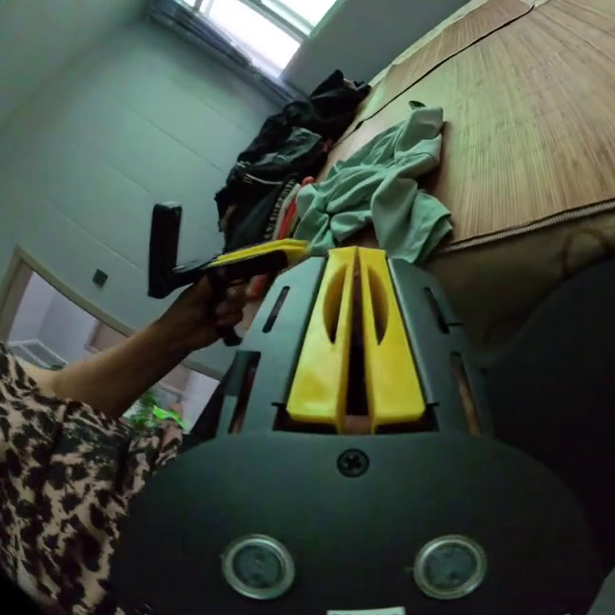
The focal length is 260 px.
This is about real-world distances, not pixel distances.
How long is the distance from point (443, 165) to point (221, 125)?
2562mm

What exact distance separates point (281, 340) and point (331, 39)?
2.67 metres

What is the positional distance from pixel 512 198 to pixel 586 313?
0.13 m

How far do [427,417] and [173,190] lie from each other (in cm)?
243.3

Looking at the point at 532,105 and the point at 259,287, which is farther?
the point at 259,287

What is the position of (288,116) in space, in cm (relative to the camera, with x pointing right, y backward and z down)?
(-12.6, -106.5, -89.9)

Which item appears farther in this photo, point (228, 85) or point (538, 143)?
point (228, 85)

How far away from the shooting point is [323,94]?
104.7cm

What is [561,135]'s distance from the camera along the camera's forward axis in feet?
0.47

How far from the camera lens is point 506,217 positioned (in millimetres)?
183

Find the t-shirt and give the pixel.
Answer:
(377,188)

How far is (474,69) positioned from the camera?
1.089ft

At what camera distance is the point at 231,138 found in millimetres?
2154

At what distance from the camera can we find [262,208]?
0.80 meters

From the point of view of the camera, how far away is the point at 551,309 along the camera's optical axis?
14.0cm

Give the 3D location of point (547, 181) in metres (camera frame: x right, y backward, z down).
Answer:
(0.211, -0.151, -0.105)

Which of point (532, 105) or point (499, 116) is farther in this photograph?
point (499, 116)

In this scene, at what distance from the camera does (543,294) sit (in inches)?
6.69
